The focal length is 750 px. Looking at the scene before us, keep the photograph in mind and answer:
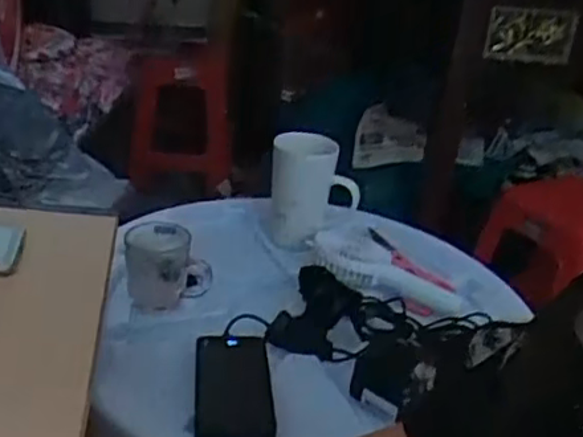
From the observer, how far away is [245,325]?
2.766 ft

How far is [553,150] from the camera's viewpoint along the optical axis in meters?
2.34

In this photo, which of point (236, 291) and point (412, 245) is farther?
point (412, 245)

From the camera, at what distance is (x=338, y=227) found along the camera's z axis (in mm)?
1031

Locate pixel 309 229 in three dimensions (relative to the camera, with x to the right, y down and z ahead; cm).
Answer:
(2.5, 1.6, 107.0)

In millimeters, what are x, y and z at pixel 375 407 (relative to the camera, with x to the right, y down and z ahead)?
(84, 189, 754)

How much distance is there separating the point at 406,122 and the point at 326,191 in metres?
1.50

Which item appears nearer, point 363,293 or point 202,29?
point 363,293

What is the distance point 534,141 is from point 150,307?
174.9cm

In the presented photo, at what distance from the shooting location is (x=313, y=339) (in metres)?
0.85

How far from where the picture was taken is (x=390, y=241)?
40.44 inches

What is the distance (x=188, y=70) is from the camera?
2370 millimetres

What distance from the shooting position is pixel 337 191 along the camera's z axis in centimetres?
104.1

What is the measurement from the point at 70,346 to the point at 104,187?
2.362 ft

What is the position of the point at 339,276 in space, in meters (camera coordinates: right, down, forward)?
(0.060, 0.071, 0.929)

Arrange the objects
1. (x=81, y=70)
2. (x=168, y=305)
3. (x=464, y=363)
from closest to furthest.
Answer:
(x=464, y=363)
(x=168, y=305)
(x=81, y=70)

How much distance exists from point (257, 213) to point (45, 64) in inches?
34.54

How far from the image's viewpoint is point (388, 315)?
2.852 feet

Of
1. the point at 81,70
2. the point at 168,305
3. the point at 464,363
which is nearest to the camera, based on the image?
the point at 464,363

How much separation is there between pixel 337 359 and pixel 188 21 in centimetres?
185.3

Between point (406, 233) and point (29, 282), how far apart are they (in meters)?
0.54

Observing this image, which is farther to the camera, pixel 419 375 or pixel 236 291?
pixel 236 291

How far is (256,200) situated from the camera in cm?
112.4
